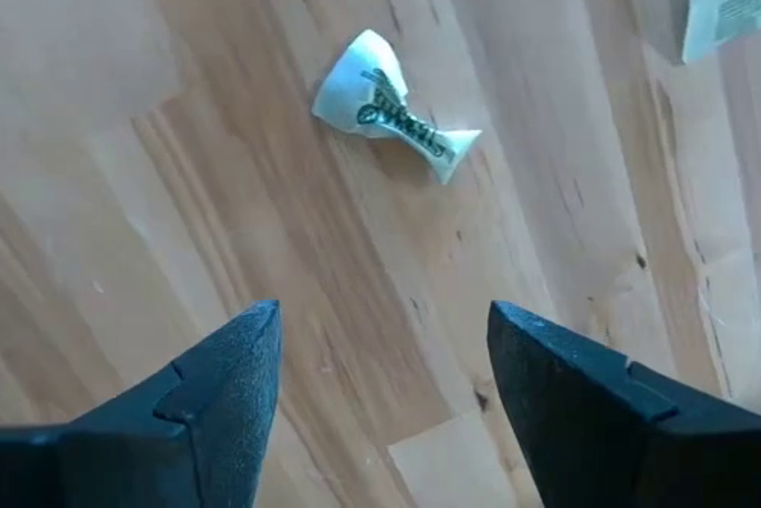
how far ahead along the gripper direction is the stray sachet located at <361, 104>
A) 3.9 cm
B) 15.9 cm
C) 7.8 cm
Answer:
C
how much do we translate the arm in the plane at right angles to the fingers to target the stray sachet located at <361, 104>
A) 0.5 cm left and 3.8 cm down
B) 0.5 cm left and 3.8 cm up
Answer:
B
